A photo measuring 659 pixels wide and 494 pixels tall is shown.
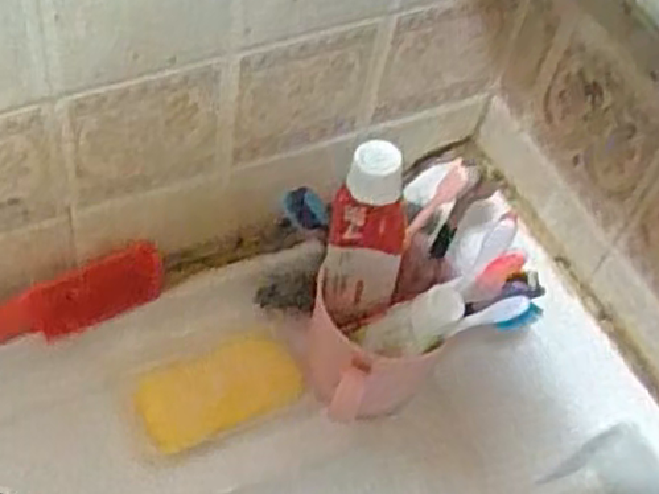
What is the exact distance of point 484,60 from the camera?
616 millimetres

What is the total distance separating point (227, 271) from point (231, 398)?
93 millimetres

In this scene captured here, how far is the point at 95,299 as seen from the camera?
62.6 centimetres

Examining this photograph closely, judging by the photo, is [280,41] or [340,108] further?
[340,108]

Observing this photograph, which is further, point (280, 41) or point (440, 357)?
point (440, 357)

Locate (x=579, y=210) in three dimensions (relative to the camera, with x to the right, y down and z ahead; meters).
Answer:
(0.157, -0.023, 0.619)

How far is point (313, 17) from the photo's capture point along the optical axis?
523 mm

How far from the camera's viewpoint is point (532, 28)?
0.617 m

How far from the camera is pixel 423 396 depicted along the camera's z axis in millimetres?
637

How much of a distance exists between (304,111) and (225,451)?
22.5 cm

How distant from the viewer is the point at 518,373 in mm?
620

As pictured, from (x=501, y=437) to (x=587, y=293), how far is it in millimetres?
109

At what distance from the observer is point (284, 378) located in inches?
24.35

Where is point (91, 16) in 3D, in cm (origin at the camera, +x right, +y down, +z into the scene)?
(-11.6, -11.3, 45.6)

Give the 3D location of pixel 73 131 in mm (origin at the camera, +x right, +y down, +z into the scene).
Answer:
(-139, -63, 505)

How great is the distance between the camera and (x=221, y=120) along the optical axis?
561 millimetres

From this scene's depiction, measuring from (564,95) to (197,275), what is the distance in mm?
263

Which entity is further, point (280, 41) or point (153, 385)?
point (153, 385)

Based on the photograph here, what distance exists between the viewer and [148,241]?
2.008 feet

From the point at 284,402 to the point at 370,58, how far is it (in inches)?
8.88

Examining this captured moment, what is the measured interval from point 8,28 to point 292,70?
0.570 feet
